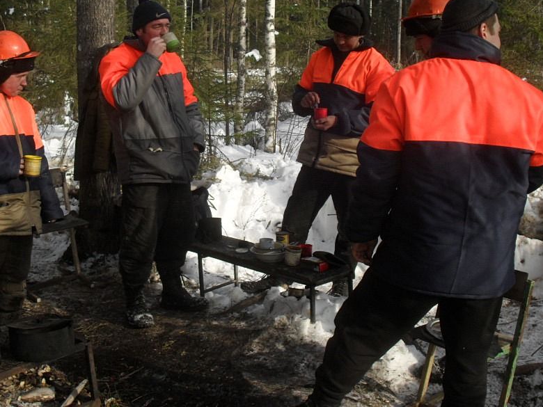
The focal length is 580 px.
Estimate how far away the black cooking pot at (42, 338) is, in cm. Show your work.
Edges: (8, 338), (76, 338)
True span ~ 34.4 cm
Apparent span = 76 - 8 = 68 px
Distance from the camera = focal length * true span / apparent span = 580 * 34.4 / 68 = 293.4 cm
